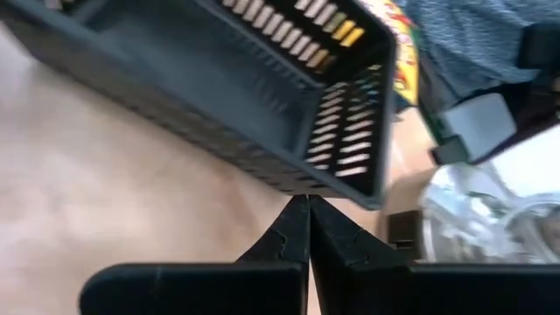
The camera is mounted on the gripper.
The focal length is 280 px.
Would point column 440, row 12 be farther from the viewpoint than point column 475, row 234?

yep

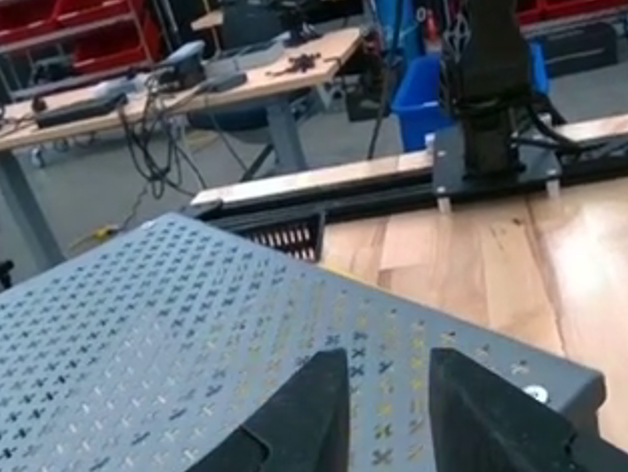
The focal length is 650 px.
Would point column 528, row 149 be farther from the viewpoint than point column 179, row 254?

yep

